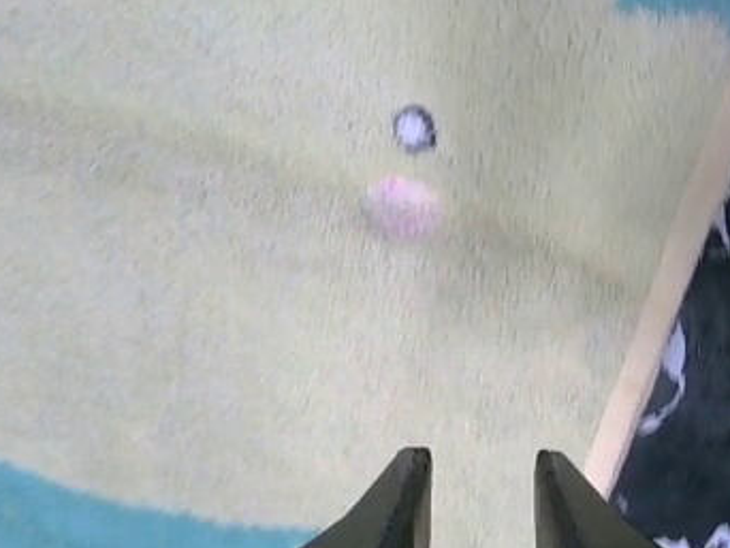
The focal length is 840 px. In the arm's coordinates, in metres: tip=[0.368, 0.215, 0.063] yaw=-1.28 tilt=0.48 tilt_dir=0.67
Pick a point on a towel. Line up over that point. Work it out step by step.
Towel: at (242, 169)
Going straight down, the gripper lands at: (516, 375)
Offset right in the picture ≈ -0.056 m
Offset up in the picture ≈ 0.045 m
Picture right, in the arm's axes = (cos(yaw), sin(yaw)) = (cos(-1.28), sin(-1.28)) = (0.287, -0.958)
Picture up, in the arm's axes = (-sin(yaw), cos(yaw)) = (0.958, 0.287)
Move = offset right · picture right + offset up · picture up = -0.056 · (0.287, -0.958) + 0.045 · (0.958, 0.287) = (0.027, 0.067) m
Target = tip + move = (0.368, 0.215) + (0.027, 0.067) = (0.395, 0.282) m
Distance to move = √(0.027² + 0.067²) = 0.072 m
Already lined up (within 0.02 m)? 0.072 ≥ 0.02, so no
